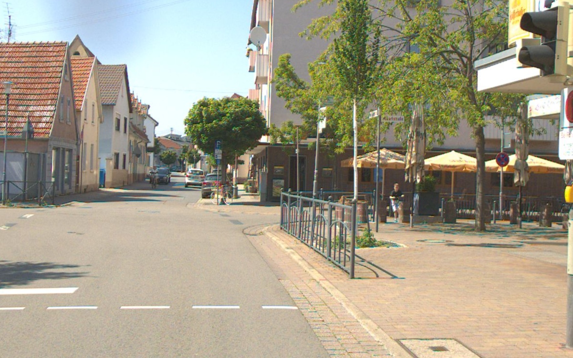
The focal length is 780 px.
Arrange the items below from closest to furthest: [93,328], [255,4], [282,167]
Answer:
[93,328], [282,167], [255,4]

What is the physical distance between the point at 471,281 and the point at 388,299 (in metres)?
1.93

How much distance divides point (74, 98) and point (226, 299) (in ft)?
115

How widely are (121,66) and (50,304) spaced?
54.0 m

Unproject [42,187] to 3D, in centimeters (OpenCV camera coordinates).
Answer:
(-1142, 39, 3588)

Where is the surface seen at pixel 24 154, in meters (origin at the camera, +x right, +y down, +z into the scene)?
(-11.09, -1.00, 32.45)

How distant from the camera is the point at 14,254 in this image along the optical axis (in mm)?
14302

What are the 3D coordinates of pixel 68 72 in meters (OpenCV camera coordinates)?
(-11.54, -5.39, 40.72)

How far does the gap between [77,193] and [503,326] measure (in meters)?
38.3

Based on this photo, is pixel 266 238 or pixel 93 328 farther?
pixel 266 238

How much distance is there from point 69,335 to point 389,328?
9.59ft

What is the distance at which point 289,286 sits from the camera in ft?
32.9

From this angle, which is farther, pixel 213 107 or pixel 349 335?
pixel 213 107

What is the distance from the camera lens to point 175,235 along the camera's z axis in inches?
720

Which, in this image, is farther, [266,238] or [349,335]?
[266,238]

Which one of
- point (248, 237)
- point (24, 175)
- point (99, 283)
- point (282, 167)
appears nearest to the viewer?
point (99, 283)

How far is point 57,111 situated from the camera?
37.8 meters

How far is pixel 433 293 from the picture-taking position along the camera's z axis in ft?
30.9

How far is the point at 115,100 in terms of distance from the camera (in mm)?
56116

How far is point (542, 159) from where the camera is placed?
3535 cm

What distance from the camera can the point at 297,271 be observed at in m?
12.0

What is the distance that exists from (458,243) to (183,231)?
23.8 ft

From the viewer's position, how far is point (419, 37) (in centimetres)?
1940
